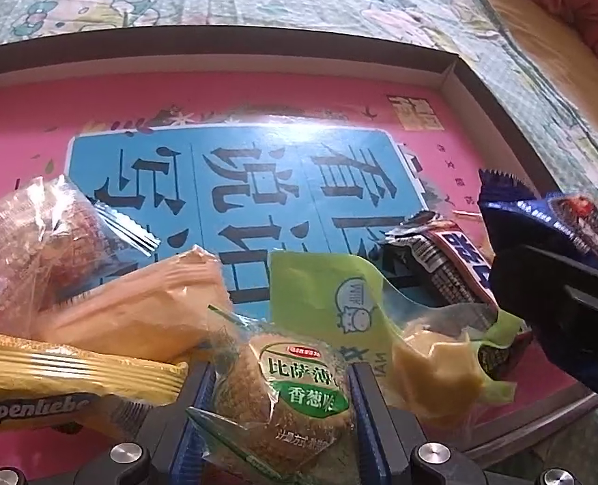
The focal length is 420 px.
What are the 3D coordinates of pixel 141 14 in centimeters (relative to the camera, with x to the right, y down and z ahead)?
(-10.8, -16.1, 25.0)

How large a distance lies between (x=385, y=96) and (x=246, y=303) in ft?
0.544

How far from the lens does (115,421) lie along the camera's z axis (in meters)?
0.097

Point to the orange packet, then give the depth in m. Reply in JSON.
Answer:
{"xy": [143, 310], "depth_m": 0.118}

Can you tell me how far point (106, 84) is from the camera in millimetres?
198

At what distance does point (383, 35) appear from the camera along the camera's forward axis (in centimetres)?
30.4

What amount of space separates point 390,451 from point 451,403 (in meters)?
0.049

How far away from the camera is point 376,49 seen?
0.240 metres

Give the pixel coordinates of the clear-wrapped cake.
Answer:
(41,241)

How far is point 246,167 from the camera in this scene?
187 mm

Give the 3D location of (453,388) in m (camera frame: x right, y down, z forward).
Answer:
(0.047, 0.044, 0.116)

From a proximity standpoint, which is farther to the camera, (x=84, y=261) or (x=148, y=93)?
(x=148, y=93)

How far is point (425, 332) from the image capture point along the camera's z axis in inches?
4.94

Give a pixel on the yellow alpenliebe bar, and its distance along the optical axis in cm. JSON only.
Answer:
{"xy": [7, 378], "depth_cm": 7.8}

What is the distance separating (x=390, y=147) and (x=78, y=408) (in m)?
0.192

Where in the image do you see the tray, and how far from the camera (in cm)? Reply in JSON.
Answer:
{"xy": [184, 38], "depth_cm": 20.5}

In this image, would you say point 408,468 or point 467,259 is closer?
point 408,468

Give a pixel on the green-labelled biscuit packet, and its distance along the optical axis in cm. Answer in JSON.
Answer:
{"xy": [293, 398], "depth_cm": 9.6}

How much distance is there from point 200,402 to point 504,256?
8.5cm

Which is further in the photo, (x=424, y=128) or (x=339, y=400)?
(x=424, y=128)

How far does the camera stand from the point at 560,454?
143 mm

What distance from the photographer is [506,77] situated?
0.336m

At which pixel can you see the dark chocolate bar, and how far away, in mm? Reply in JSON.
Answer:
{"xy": [450, 267], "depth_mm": 157}
